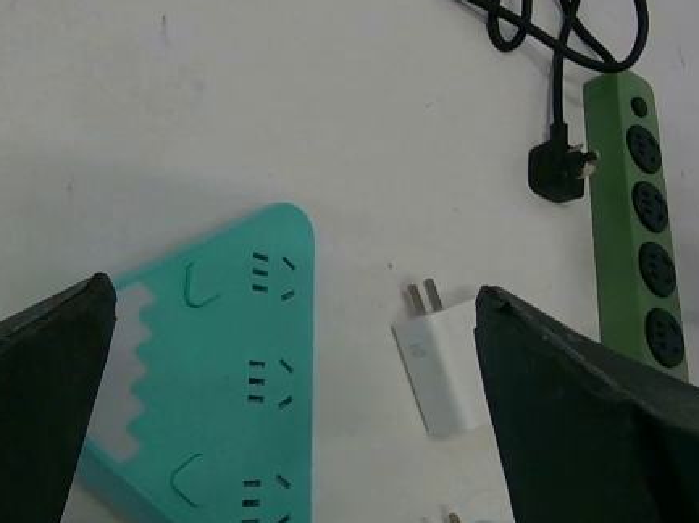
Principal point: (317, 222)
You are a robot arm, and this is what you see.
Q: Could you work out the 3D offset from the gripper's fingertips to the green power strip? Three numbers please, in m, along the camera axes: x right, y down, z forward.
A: (0.205, 0.021, 0.242)
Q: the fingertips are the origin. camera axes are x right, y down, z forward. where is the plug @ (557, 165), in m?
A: (0.158, -0.054, 0.250)
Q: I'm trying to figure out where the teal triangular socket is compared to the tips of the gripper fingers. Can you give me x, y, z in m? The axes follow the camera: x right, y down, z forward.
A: (-0.034, 0.055, 0.062)
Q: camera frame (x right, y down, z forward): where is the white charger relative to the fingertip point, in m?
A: (0.061, 0.036, 0.143)
